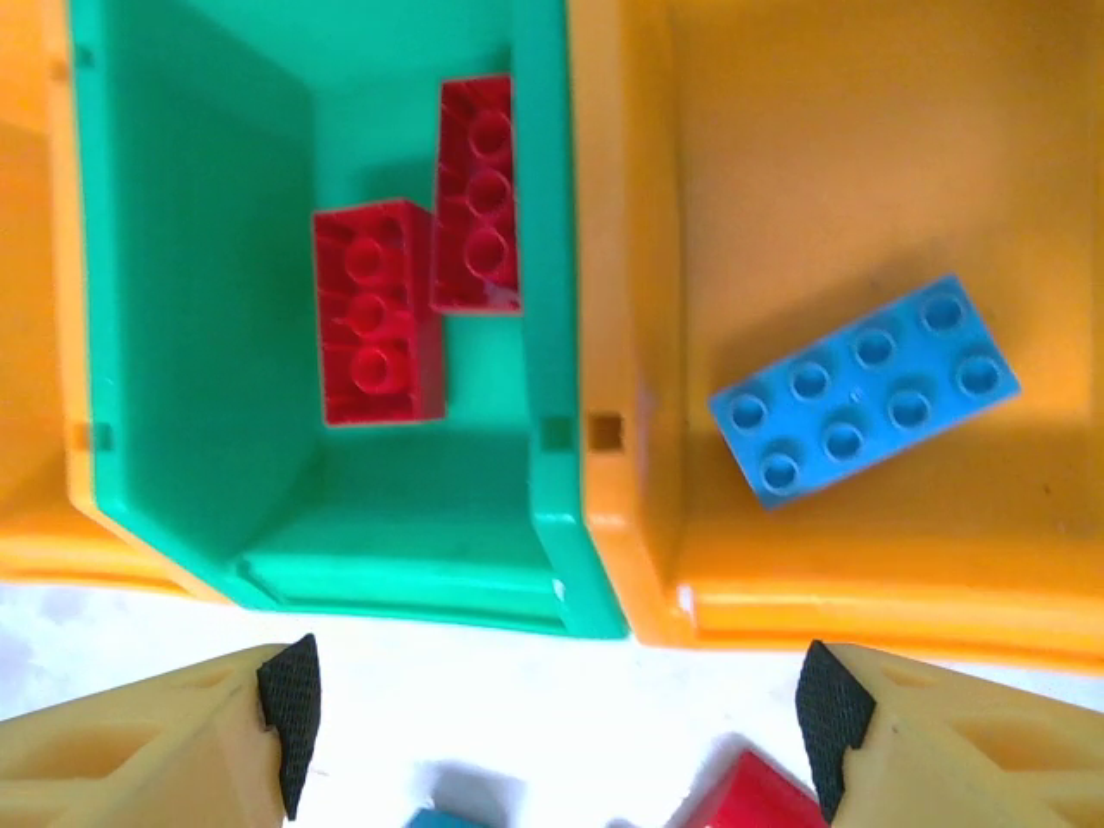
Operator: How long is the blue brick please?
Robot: 2.5 inches
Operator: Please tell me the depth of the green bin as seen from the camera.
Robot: 7.0 inches
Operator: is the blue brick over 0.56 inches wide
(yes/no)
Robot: yes
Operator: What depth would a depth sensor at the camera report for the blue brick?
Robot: 6.3 inches
